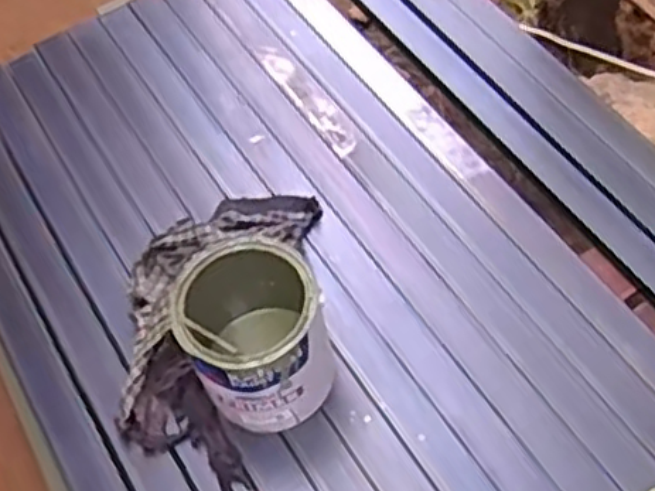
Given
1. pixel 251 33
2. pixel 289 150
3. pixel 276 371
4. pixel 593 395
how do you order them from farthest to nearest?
pixel 251 33
pixel 289 150
pixel 593 395
pixel 276 371

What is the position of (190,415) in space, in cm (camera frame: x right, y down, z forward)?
(-17.1, 21.2, 110.1)

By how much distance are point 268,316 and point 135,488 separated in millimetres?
266

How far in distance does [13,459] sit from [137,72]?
65.3 centimetres

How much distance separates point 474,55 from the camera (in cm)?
158.1

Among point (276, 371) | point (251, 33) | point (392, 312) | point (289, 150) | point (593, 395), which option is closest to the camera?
point (276, 371)

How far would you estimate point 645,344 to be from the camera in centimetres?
110.0

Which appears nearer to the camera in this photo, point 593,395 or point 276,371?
point 276,371

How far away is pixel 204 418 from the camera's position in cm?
110.1

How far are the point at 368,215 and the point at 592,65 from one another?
0.65 meters

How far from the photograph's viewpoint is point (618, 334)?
1.10 metres

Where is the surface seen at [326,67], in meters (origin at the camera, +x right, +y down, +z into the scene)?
(-0.002, -0.301, 1.438)

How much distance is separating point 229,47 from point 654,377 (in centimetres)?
85.2

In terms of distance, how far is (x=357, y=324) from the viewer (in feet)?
3.82

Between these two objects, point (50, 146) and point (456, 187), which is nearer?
point (456, 187)

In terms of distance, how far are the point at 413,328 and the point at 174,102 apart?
553 mm

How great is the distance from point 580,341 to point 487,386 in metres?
0.14

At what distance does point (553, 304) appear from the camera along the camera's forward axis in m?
1.14

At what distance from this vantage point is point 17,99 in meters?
1.46

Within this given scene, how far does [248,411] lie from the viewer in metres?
1.03

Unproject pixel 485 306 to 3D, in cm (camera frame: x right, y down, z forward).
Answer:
(21.8, 8.4, 117.4)

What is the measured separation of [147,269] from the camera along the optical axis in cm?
121.4
